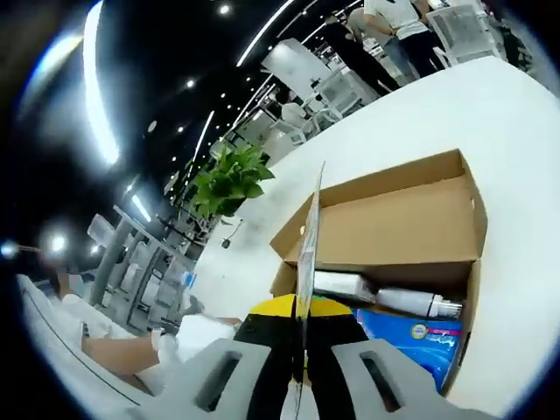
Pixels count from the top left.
Camera-to-green plant @ x=229, y=180 range? No need to be exact.
Answer:
Depth: 63 cm.
Can you tell how far the box @ x=394, y=218 is from the camera? No need to be exact.
Answer:
It's about 22 cm away.
Less than 8 cm between the lens and the point at x=444, y=156? Yes or no?
Answer:
No
camera to the point at x=361, y=305 distance pls
No need to be exact.
Answer:
I'd say 24 cm.
